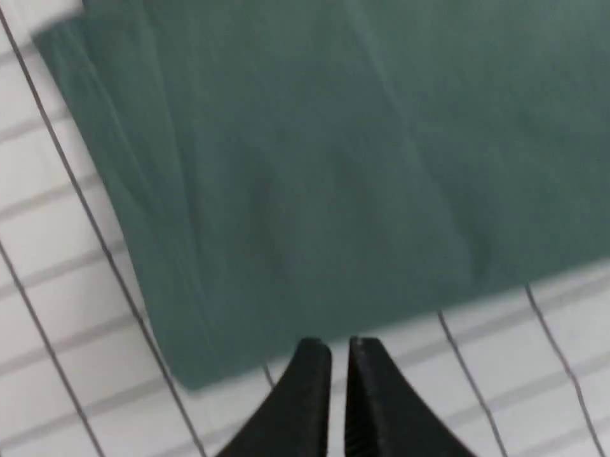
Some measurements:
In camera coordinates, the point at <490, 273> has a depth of 29.3 cm.
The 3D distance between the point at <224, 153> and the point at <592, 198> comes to 19.0 cm.
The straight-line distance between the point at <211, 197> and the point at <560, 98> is 18.6 cm.
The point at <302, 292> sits 29.5 cm from the camera.
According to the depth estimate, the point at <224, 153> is 29.5 cm from the camera.
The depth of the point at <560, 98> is 29.2 cm.
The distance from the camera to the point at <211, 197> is 29.5 cm.
